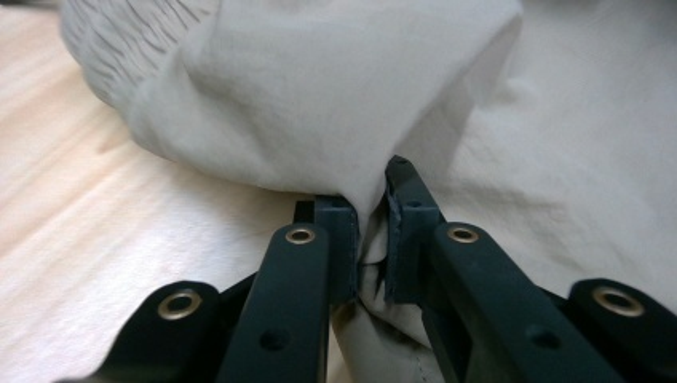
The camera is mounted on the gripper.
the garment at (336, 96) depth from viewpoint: 0.09 metres
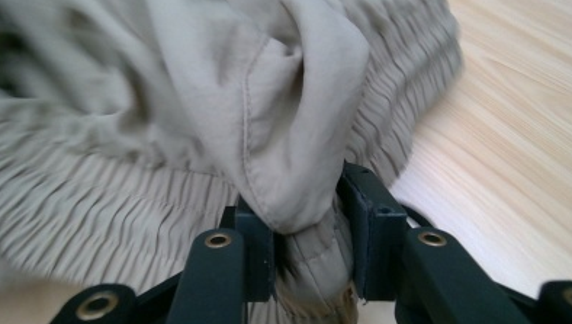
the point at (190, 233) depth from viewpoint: 0.13 metres
